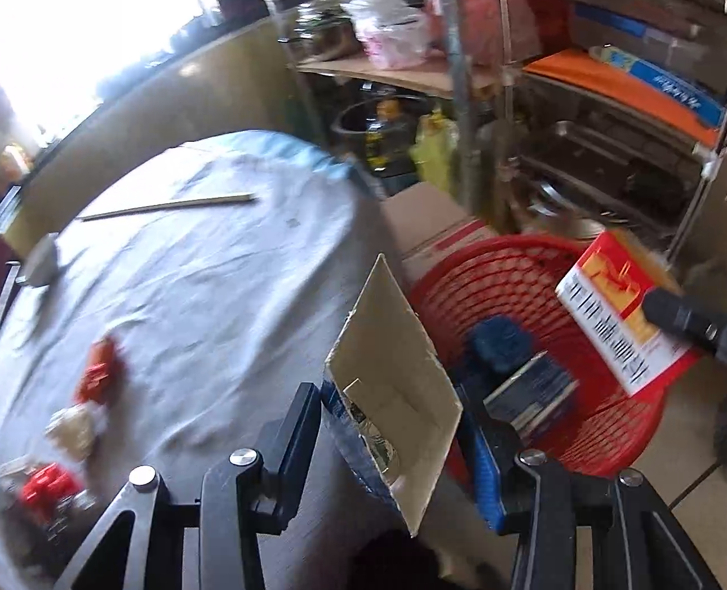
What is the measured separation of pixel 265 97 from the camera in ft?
4.418

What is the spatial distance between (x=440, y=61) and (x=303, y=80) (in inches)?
20.31

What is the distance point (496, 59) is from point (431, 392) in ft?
1.644

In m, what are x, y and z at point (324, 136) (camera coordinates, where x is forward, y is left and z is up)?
(1.071, 0.134, 0.531)

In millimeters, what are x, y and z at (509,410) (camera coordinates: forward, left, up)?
(303, -141, -113)

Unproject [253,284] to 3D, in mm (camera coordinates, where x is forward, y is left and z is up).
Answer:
(283, 93, 9)

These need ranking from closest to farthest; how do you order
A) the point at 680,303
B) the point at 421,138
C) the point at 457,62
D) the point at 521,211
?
the point at 680,303 < the point at 457,62 < the point at 521,211 < the point at 421,138

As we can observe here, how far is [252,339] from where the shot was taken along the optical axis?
24.5 centimetres

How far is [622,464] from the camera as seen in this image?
0.557 ft

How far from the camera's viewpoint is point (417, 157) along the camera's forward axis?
666mm

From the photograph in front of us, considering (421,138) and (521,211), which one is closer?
(521,211)

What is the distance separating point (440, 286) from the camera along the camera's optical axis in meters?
0.315

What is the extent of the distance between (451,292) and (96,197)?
5.289 ft

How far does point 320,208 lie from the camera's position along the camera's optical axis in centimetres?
30.2

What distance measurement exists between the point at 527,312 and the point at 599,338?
21.7 cm

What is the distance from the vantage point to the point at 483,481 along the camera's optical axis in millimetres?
75

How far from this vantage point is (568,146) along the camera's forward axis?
1.701 ft

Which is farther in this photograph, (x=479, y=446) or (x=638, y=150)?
(x=638, y=150)

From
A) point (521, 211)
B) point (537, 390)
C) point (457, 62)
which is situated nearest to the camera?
point (537, 390)

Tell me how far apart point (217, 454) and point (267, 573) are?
87 mm

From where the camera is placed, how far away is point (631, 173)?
16.89 inches

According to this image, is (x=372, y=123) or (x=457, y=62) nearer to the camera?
(x=457, y=62)

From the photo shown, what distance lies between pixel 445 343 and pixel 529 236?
13.9 cm
